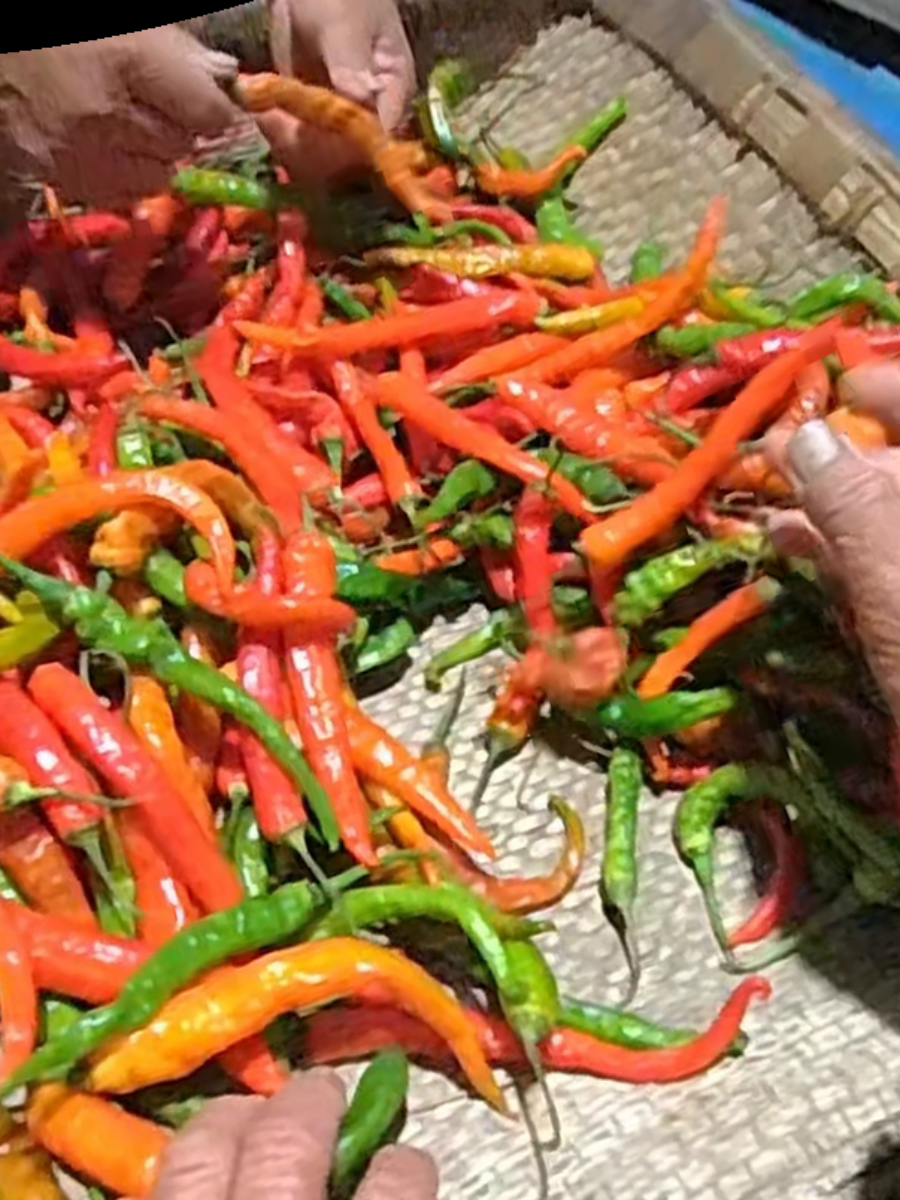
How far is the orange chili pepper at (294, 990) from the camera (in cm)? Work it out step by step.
Edges: (84, 1081), (506, 1102)
Actual span ≈ 11.7 cm
Span in the image = √((506 − 84)² + (1102 − 1081)²) = 423 px
Focal length ≈ 1110 px
Depth = focal length × actual span / span in the image = 1110 × 11.7 / 423 = 30.7 cm
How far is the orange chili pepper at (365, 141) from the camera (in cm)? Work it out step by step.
Edges: (233, 76), (450, 209)
Actual span ≈ 11.0 cm
Span in the image = √((450 − 233)² + (209 − 76)²) = 255 px
Depth = focal length × actual span / span in the image = 1110 × 11.0 / 255 = 47.9 cm
